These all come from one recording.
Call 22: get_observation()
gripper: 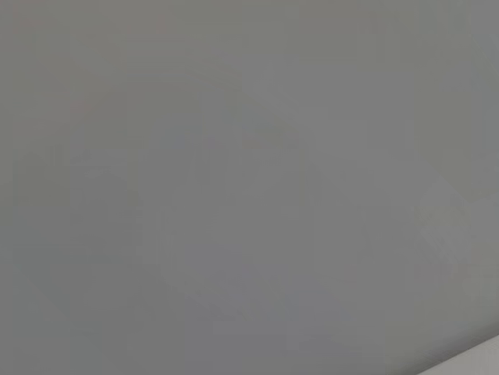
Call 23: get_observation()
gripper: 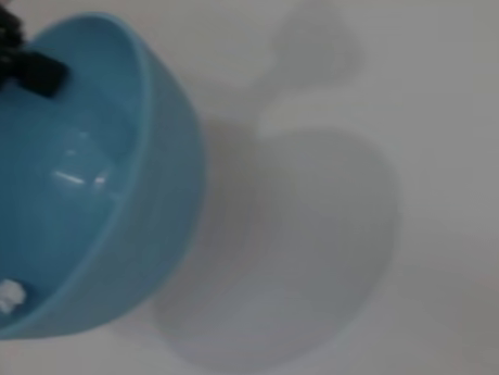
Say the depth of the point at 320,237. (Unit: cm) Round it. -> Its depth is about 37 centimeters.
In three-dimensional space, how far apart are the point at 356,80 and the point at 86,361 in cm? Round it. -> approx 24 centimeters
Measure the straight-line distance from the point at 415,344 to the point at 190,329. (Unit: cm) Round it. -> My estimate is 13 centimeters.
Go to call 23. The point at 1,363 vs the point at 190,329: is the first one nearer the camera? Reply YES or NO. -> NO.
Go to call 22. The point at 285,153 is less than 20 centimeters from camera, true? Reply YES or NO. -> NO.
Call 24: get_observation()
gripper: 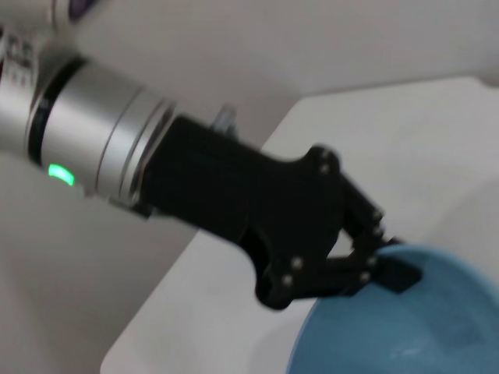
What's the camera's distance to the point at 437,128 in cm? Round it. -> 55 centimeters, roughly.
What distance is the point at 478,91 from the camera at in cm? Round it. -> 54 centimeters, roughly.
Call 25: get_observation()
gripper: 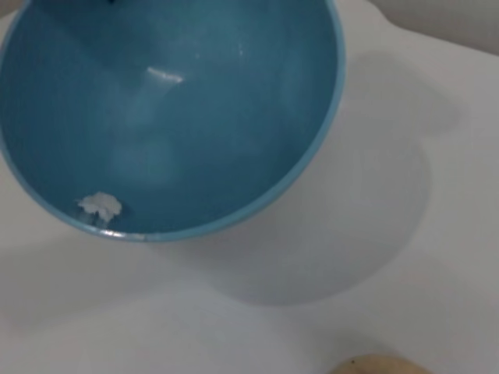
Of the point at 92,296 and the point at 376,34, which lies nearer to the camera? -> The point at 92,296, I think.
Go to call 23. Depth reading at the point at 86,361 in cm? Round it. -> Maybe 40 centimeters.
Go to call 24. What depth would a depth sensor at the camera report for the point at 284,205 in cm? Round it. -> Maybe 23 centimeters.
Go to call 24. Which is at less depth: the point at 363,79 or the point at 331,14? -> The point at 331,14 is the nearer one.
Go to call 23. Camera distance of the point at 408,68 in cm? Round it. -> It's about 42 centimeters away.
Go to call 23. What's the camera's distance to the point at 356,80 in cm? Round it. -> 43 centimeters, roughly.
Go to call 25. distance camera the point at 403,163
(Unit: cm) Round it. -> Roughly 30 centimeters from the viewpoint.
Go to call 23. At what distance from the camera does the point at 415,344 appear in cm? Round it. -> 31 centimeters or so.
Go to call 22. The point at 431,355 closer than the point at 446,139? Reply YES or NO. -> NO.
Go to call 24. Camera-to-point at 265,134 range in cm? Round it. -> 108 centimeters, roughly.
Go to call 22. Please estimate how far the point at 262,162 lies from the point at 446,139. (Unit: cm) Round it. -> I get 13 centimeters.
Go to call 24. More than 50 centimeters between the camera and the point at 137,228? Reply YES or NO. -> YES.
